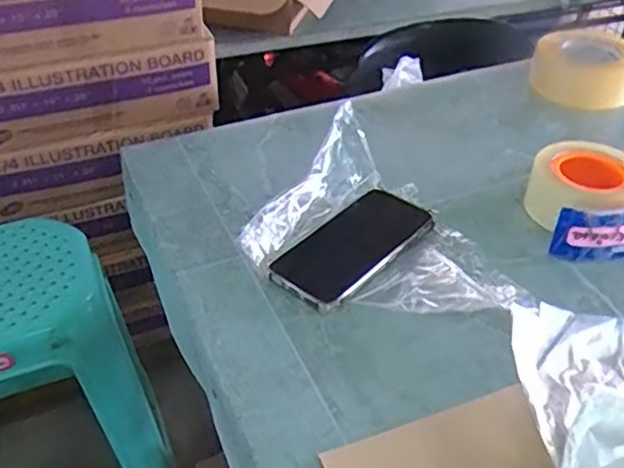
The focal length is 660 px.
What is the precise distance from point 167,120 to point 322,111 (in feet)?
1.719

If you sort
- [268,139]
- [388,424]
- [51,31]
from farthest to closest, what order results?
[51,31] → [268,139] → [388,424]

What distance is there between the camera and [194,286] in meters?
0.613

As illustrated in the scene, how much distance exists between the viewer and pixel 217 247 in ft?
2.148

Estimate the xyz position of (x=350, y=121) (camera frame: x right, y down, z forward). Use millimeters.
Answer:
(43, -127, 752)

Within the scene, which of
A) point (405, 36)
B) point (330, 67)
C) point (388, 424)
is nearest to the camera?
point (388, 424)

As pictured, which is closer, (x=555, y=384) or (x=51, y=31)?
(x=555, y=384)

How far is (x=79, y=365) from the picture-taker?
38.38 inches

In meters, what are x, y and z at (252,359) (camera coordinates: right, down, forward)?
(-0.049, 0.103, 0.545)

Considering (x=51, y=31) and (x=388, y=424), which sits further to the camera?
(x=51, y=31)

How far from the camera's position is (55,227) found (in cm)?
110.9

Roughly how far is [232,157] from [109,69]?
0.519m

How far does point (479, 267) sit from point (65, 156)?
2.825 feet

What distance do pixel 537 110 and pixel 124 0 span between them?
0.717m

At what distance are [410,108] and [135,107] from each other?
22.69 inches

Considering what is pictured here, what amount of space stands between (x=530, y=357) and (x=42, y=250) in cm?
79.9

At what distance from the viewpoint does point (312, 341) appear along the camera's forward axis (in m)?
0.558

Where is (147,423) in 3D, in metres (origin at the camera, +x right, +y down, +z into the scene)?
(-0.282, 0.325, 1.134)

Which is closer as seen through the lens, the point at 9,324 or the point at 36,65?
the point at 9,324

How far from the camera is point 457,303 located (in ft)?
1.899

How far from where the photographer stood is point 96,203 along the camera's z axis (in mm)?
1266

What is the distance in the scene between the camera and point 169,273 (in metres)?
0.623

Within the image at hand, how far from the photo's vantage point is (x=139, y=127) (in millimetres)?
1265
